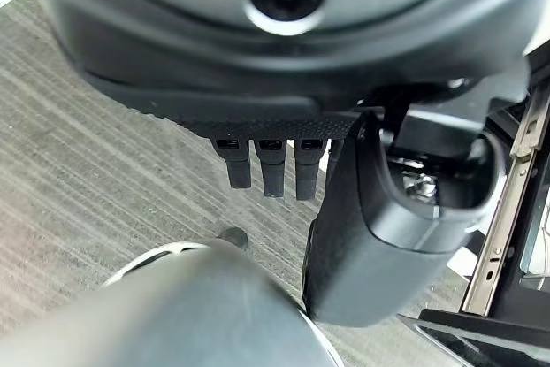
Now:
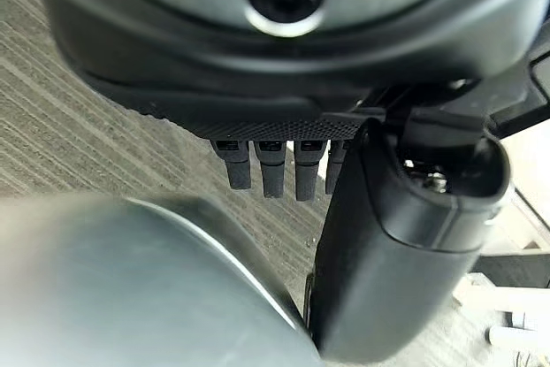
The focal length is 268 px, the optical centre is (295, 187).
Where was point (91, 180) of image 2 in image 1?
[144, 218]
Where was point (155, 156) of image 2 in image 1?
[197, 191]
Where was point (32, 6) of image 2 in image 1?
hidden
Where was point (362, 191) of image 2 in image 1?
on the gripper
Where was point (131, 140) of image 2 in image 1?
[176, 178]
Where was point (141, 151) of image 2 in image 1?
[185, 187]
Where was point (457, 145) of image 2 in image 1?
on the gripper
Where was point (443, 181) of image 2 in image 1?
on the gripper
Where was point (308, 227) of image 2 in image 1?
hidden
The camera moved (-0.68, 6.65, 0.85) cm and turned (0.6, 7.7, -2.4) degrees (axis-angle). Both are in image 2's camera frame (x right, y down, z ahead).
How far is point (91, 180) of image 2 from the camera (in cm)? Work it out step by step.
In image 1: (144, 218)
Lens distortion: small
Without the rotation = (144, 218) rotated by (-0.6, -7.7, 2.4) degrees = (91, 216)
Parallax in y = 216 - 180 = 36 px
Pixels from centre = 216 - 187 = 29 px
Depth = (focal length * move down - pixels from centre * move ahead) / parallax = (268 * 6.65 - 29 * 0.85) / 36 = (1782.2 - 24.65) / 36 = 1757.55 / 36 = 48.8 cm
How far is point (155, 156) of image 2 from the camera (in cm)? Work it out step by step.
In image 1: (197, 191)
Lens distortion: small
Without the rotation = (197, 191) rotated by (-0.6, -7.7, 2.4) degrees = (154, 189)
Parallax in y = 189 - 156 = 33 px
Pixels from centre = 189 - 187 = 2 px
Depth = (focal length * move down - pixels from centre * move ahead) / parallax = (268 * 6.65 - 2 * 0.85) / 33 = (1782.2 - 1.7) / 33 = 1780.5 / 33 = 54.0 cm
